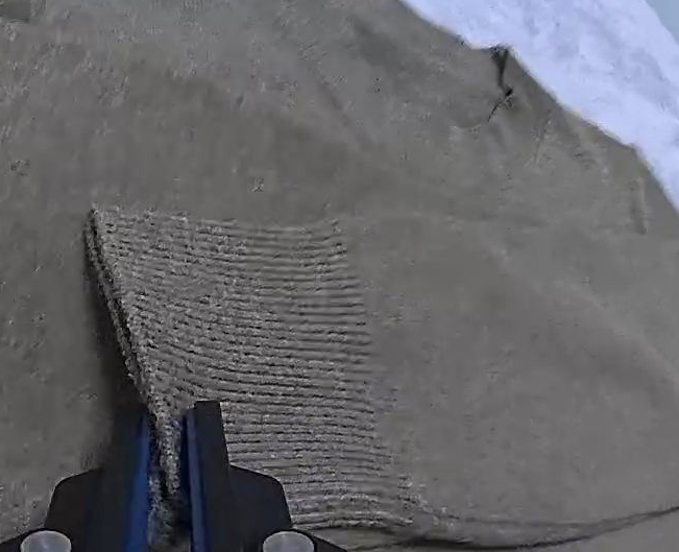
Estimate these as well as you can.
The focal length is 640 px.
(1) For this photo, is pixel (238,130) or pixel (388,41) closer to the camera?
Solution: pixel (238,130)
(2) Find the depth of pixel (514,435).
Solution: approx. 20.2 centimetres
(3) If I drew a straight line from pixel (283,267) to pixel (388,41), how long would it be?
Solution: approx. 12.8 centimetres
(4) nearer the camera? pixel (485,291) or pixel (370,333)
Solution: pixel (370,333)
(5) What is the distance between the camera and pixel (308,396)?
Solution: approx. 16.4 centimetres
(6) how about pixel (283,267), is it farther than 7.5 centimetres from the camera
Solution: yes
